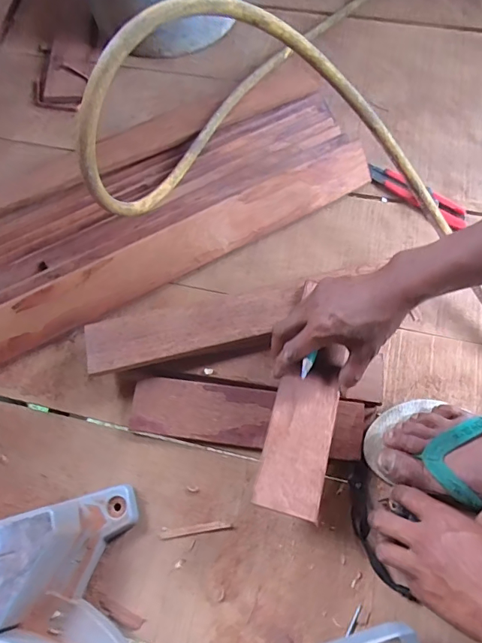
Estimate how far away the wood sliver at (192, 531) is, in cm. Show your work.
Endpoints: (159, 536), (231, 524)
Actual size ≈ 7.8 cm
Size in pixels = √((231 − 159)² + (536 − 524)²) = 73 px
Focal length ≈ 440 px
Distance from the camera = focal length × actual size ÷ size in pixels = 440 × 7.8 ÷ 73 = 47.0 cm
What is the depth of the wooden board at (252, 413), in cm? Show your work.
Endpoints: (132, 403), (362, 433)
Actual size ≈ 26.5 cm
Size in pixels = √((362 − 132)² + (433 − 403)²) = 232 px
Distance from the camera = focal length × actual size ÷ size in pixels = 440 × 26.5 ÷ 232 = 50.3 cm
